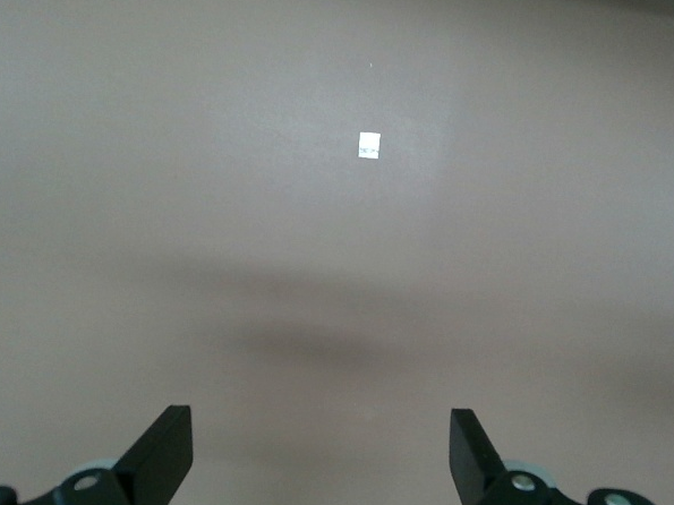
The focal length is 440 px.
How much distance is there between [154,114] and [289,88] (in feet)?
0.53

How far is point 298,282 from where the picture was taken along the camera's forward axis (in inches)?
21.80

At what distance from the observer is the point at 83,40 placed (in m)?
0.51

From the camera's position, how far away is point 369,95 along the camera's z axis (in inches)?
20.65

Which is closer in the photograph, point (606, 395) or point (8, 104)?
point (8, 104)

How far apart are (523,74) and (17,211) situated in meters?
0.64

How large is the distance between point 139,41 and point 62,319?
0.35m

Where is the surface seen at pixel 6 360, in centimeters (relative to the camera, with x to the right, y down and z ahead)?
(-41.5, 13.6, 56.0)

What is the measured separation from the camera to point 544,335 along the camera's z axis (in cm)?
56.9

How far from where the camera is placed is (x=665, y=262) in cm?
55.9

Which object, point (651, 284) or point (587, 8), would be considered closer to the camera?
point (587, 8)

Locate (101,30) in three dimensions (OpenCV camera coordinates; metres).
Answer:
(-0.271, -0.257, 0.509)

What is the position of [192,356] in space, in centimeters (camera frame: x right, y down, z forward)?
(-18.4, 13.2, 56.4)

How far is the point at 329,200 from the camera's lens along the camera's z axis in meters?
0.54

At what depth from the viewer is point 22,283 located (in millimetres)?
547

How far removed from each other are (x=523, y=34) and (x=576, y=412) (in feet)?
1.63

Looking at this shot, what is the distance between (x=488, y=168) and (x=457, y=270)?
0.13 m

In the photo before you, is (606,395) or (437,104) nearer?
(437,104)

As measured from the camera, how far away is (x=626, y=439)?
0.59 metres

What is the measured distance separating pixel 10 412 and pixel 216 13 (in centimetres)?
55.9

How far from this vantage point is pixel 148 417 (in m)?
0.57
